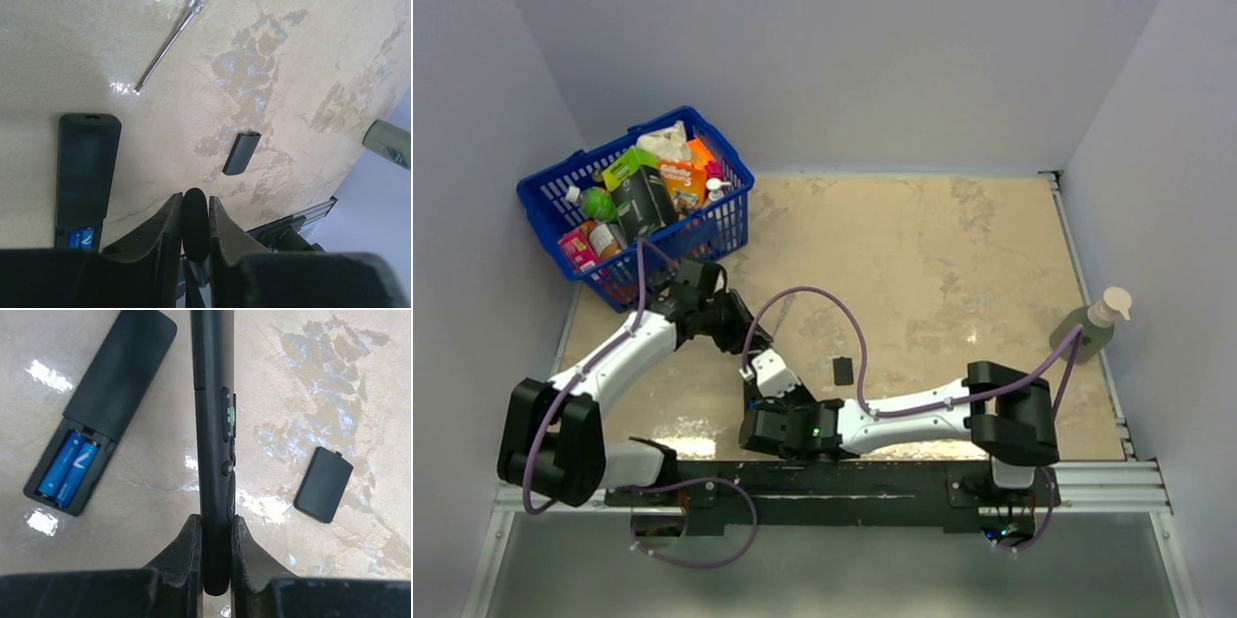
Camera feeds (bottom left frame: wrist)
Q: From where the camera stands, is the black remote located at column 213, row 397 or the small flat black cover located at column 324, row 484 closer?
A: the black remote
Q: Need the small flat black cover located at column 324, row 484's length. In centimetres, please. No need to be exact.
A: approx. 6 cm
